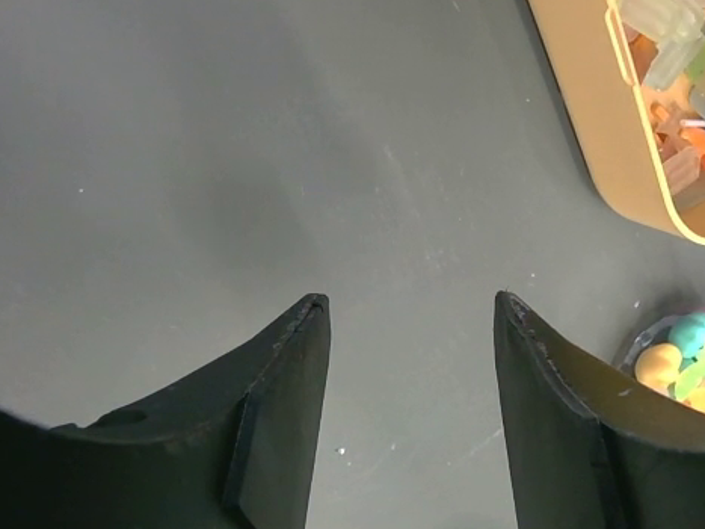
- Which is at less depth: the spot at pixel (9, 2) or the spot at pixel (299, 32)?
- the spot at pixel (9, 2)
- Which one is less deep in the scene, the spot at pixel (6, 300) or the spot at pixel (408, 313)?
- the spot at pixel (6, 300)
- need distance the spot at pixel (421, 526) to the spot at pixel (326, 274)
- 12.3cm
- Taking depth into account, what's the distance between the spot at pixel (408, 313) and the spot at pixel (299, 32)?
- 10.3cm
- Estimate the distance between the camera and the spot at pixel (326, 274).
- 19.9cm
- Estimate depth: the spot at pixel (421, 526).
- 25.0cm
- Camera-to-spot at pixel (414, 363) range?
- 22.3cm
